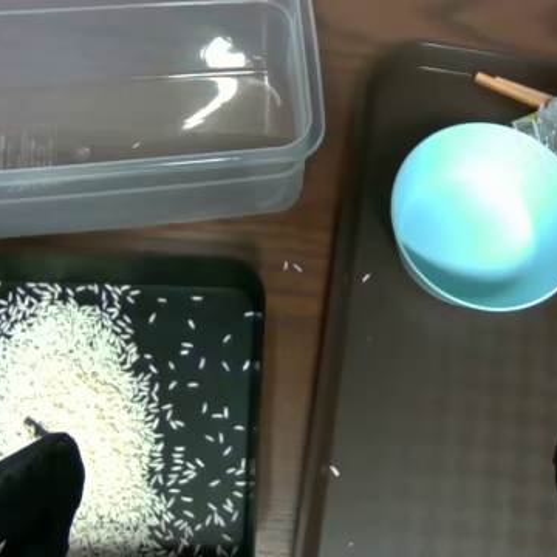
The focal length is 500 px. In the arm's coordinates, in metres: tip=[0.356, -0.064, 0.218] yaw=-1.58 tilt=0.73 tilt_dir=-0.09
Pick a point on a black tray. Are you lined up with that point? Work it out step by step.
Black tray: pixel (226, 279)
Going straight down, the gripper lands at: (292, 431)
Offset right in the picture ≈ -0.046 m
Offset up in the picture ≈ 0.096 m
Picture right, in the arm's axes = (cos(yaw), sin(yaw)) = (cos(-1.58), sin(-1.58)) = (-0.009, -1.000)
Picture up, in the arm's axes = (-sin(yaw), cos(yaw)) = (1.000, -0.009)
Move = offset right × picture right + offset up × picture up = -0.046 × (-0.009, -1.000) + 0.096 × (1.000, -0.009) = (0.096, 0.045) m
New position = tip + move = (0.356, -0.064) + (0.096, 0.045) = (0.452, -0.019) m
Length of the move = √(0.096² + 0.045²) = 0.106 m
Lined up (within 0.02 m)? 0.106 ≥ 0.02, so no
